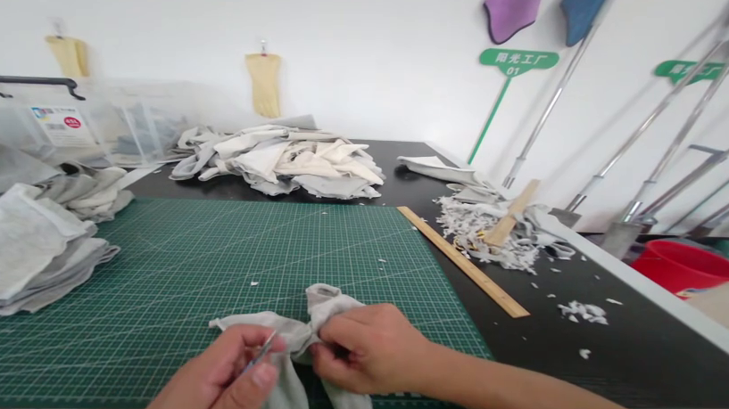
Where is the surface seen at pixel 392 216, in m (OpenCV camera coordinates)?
(0.056, 0.034, 0.600)

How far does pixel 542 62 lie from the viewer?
1.218m

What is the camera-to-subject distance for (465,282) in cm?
43.0

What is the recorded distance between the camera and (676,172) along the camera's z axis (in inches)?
70.41

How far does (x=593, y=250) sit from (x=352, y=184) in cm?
50.4

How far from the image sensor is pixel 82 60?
3.119 feet

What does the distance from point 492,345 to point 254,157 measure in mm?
650

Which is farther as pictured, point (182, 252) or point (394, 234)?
point (394, 234)

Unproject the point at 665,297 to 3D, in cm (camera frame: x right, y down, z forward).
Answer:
(46.1, 19.2, 49.1)

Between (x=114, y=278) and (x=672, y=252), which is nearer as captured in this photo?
(x=114, y=278)

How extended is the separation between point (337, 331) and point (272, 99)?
120.0cm

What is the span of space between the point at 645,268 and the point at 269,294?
87.31 inches

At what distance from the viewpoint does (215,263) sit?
39.2 cm

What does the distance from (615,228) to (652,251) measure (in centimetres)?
34.7

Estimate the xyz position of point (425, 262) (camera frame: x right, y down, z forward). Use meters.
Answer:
(0.096, 0.125, 0.464)

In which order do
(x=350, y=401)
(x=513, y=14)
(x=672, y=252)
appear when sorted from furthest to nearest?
(x=672, y=252) > (x=513, y=14) > (x=350, y=401)

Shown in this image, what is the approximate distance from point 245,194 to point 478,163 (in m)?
1.190

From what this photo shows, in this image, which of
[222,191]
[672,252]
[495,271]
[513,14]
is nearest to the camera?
[495,271]

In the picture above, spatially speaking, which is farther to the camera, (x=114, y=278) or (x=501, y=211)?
(x=501, y=211)

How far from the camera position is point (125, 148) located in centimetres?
80.7

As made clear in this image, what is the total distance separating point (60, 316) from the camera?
0.905 feet

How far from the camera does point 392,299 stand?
37.6 cm

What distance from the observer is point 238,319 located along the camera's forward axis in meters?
0.285
